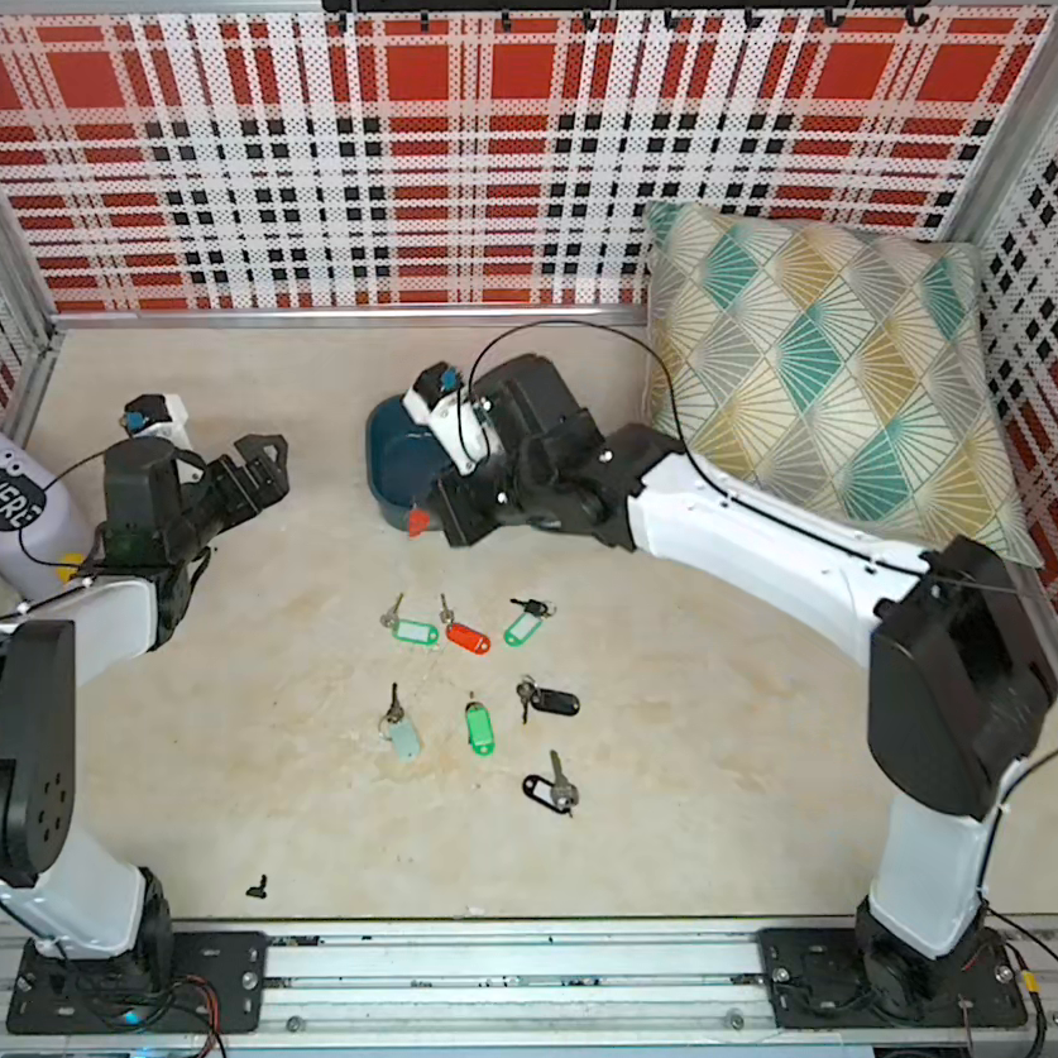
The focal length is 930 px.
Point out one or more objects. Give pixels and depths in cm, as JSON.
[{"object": "black key with green tag", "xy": [523, 626], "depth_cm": 95.4}, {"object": "key with flat green tag", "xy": [422, 633], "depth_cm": 94.8}]
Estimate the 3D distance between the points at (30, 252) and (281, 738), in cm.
71.6
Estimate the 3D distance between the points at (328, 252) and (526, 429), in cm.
62.4
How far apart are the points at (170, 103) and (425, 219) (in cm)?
33.6
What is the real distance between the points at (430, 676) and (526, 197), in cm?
59.2
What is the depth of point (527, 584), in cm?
99.0
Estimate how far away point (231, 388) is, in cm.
116.8
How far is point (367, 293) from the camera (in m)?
1.282
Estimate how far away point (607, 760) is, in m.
0.871
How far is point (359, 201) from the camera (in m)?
1.163
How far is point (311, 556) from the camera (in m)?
1.016
